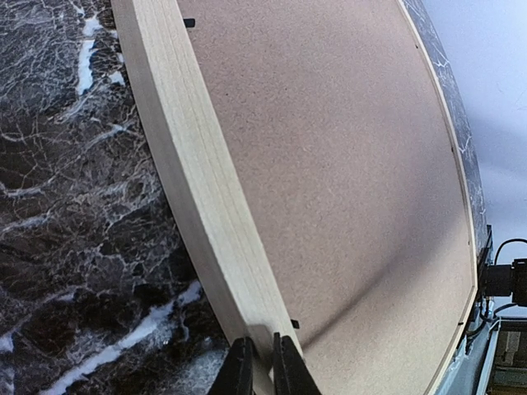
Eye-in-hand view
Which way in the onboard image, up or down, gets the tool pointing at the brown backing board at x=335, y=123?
Up

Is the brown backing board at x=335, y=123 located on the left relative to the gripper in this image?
No

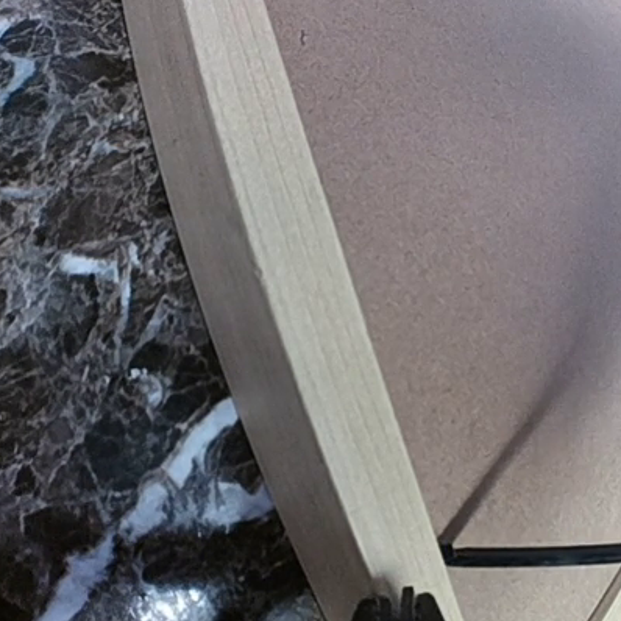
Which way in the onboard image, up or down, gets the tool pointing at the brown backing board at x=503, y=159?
Up

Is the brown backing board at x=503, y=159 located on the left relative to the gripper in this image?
No

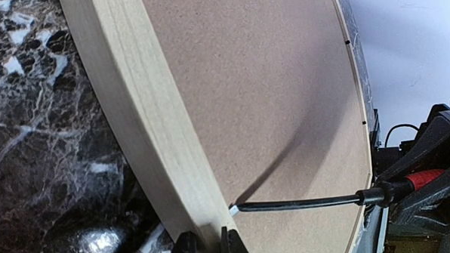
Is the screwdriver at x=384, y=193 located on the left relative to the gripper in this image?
No

